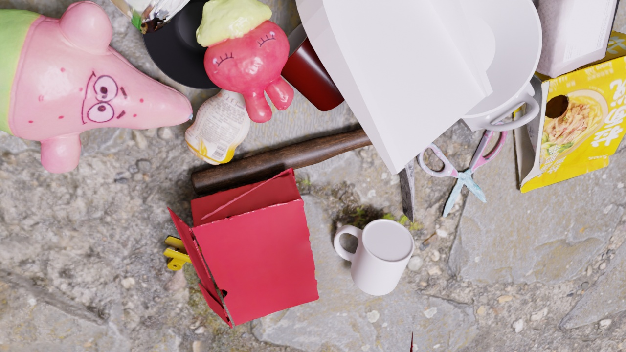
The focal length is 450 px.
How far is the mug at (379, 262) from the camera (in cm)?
65.3
